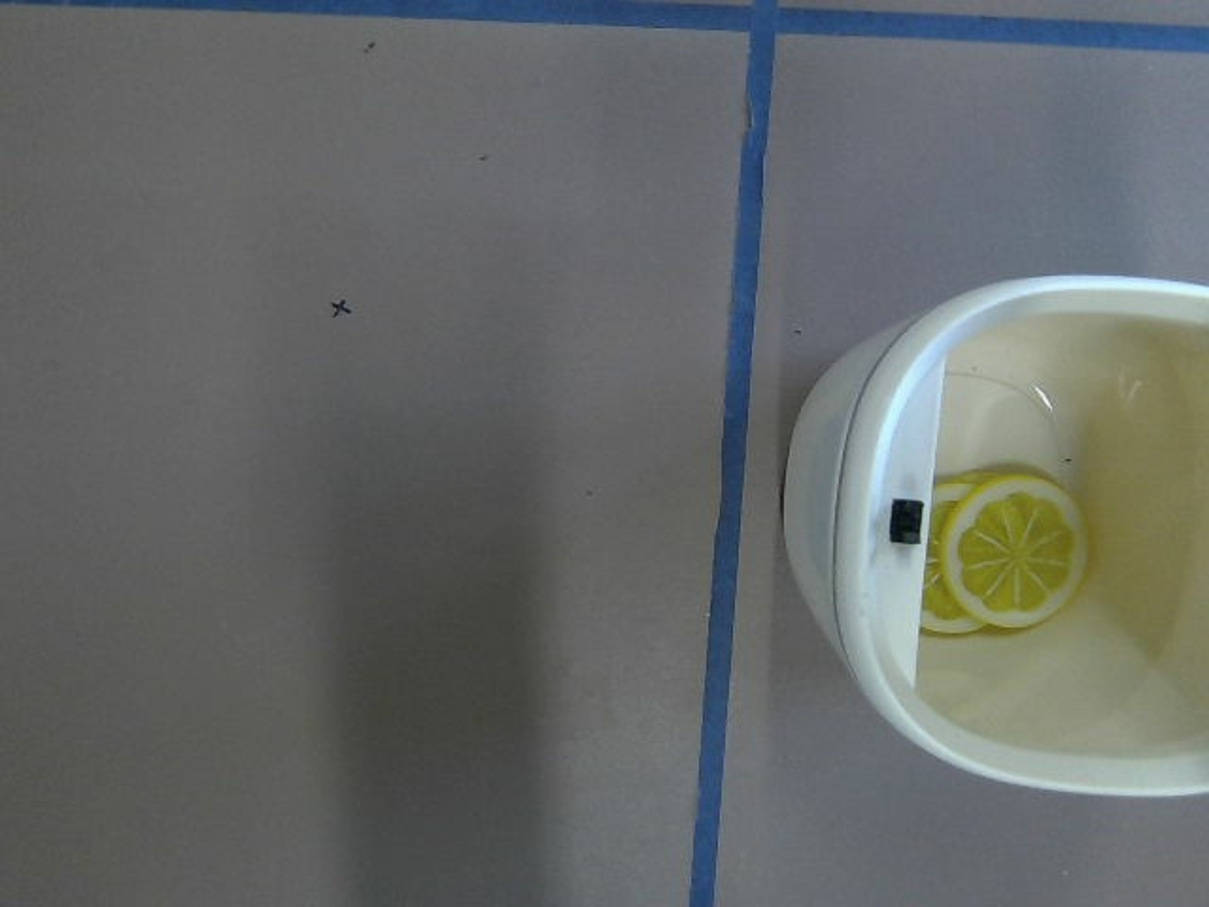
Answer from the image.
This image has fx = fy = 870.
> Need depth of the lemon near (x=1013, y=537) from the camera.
35.0 centimeters.
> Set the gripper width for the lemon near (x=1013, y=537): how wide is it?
6.0 centimeters.
